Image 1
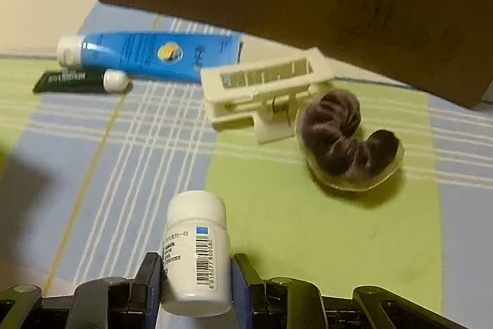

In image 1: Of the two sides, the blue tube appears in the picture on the left.
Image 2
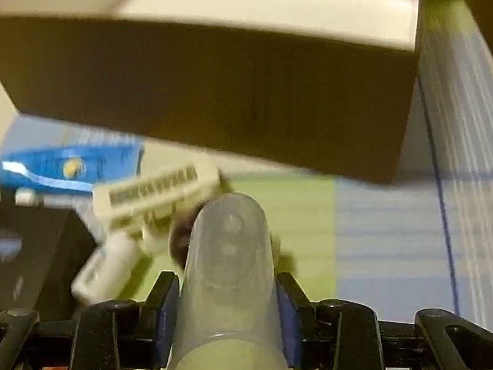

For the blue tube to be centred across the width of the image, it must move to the right.
